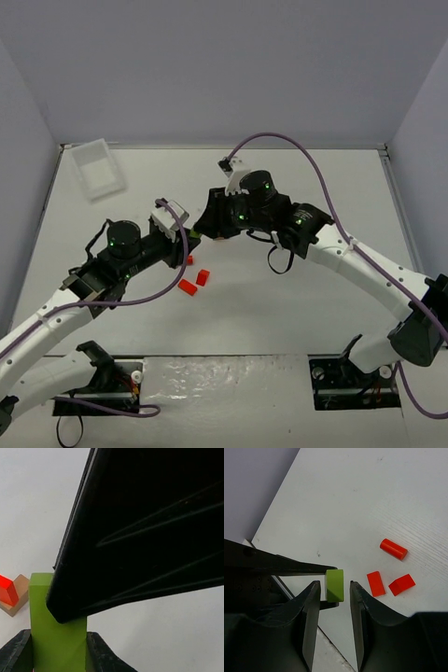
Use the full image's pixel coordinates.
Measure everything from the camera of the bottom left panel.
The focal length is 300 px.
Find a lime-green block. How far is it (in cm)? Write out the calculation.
Position in the image: (57, 634)
Opposite edges: (30, 624), (86, 624)
Size in the image = 86 - 30 = 56 px
Actual size ≈ 2.4 cm
Distance = focal length · actual size / size in the image = 300 · 2.4 / 56 = 12.9 cm
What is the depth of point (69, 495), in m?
0.498
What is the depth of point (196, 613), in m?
0.409
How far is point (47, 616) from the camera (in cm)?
12.7
